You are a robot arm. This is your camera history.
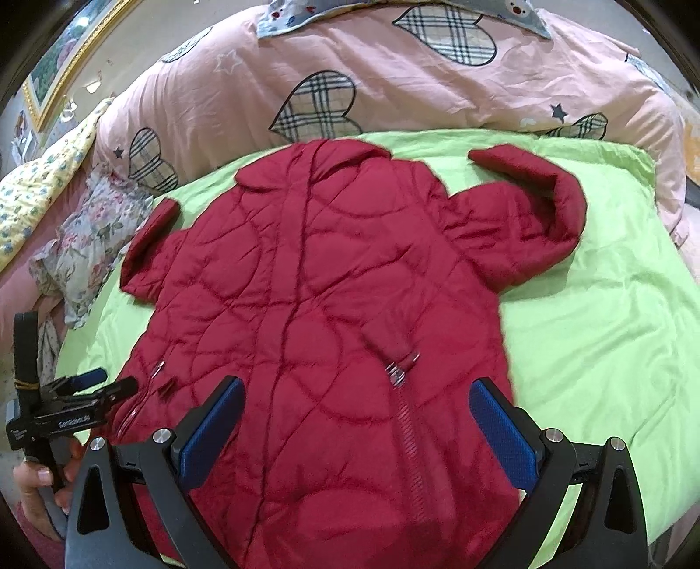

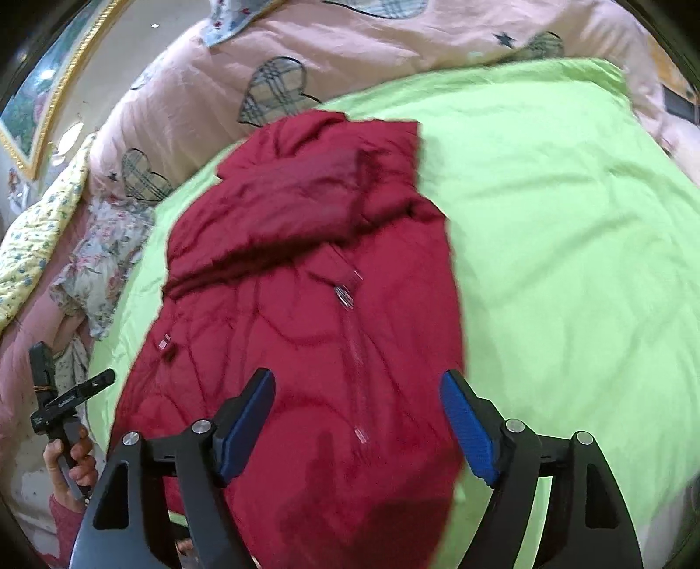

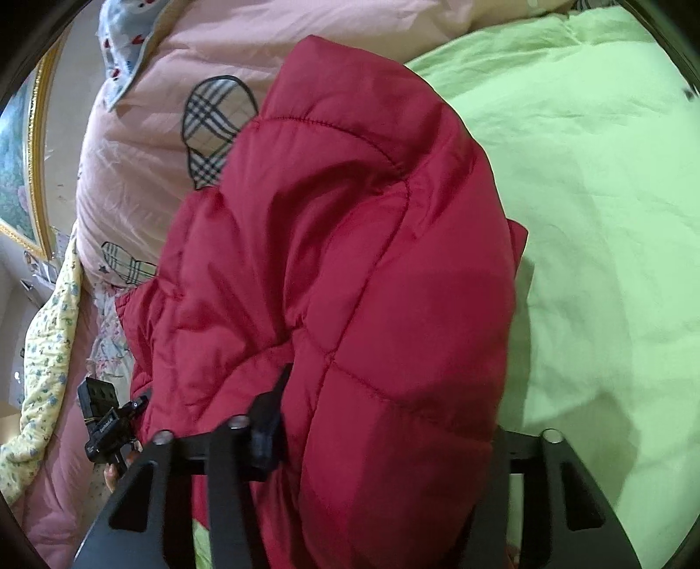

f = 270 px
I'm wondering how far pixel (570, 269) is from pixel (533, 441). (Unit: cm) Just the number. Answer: 8
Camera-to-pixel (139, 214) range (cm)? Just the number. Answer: 34
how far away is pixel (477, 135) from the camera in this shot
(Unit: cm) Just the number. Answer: 15
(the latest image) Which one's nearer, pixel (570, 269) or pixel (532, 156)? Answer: pixel (570, 269)
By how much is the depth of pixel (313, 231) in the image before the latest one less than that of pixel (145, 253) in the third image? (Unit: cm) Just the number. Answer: 18
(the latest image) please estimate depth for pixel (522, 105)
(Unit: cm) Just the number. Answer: 13
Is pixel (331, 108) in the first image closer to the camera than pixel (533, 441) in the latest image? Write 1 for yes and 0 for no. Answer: 0
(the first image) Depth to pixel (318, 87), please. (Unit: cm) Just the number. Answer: 43
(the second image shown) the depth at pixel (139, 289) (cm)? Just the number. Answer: 51
